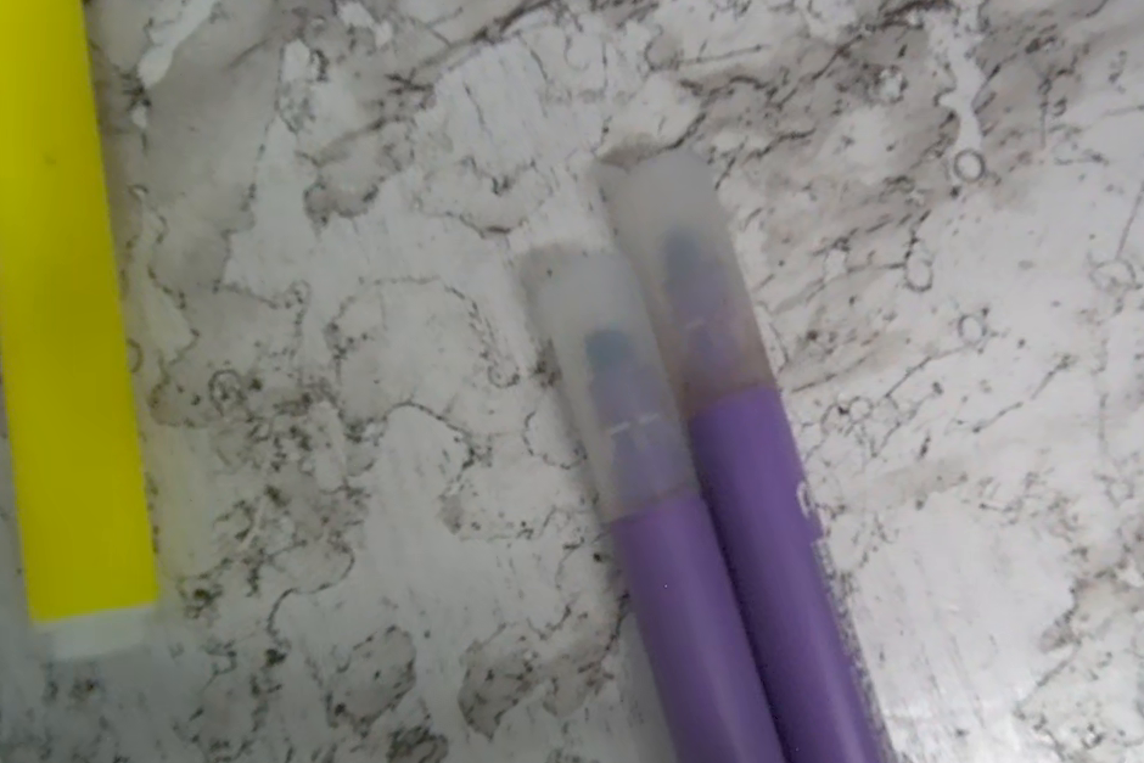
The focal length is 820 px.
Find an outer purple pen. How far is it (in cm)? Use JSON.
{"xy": [662, 194], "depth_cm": 13.4}
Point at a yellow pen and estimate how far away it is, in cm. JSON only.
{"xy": [87, 544], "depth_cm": 11.1}
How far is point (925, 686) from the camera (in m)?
0.131
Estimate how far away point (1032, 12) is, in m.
0.142
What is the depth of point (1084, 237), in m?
0.140
